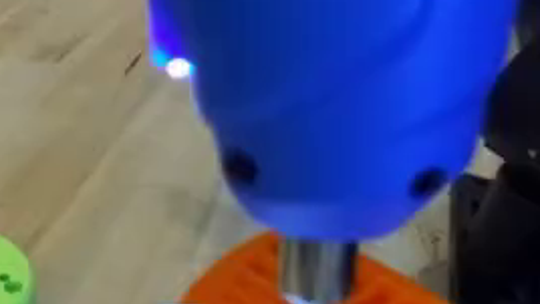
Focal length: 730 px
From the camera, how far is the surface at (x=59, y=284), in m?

0.398

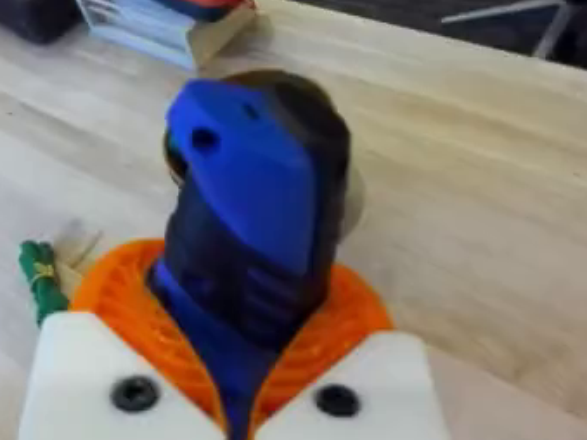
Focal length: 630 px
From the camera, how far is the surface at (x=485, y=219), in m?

0.532

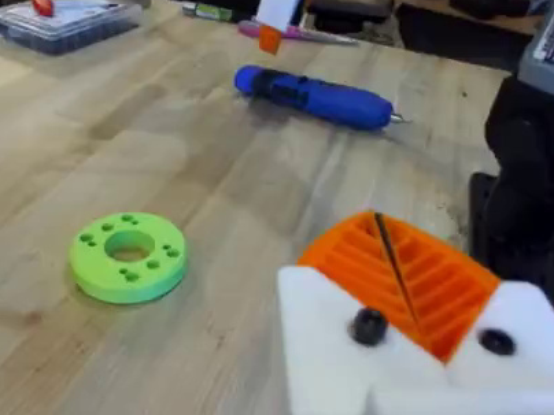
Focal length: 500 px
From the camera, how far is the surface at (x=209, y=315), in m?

0.362

